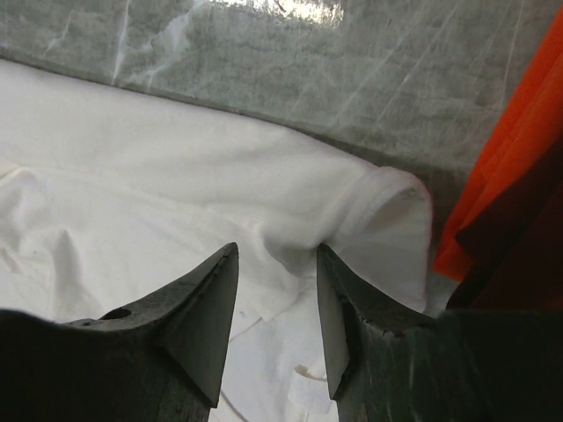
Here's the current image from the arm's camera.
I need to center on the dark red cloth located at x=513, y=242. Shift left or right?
right
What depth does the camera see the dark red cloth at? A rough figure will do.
93 millimetres
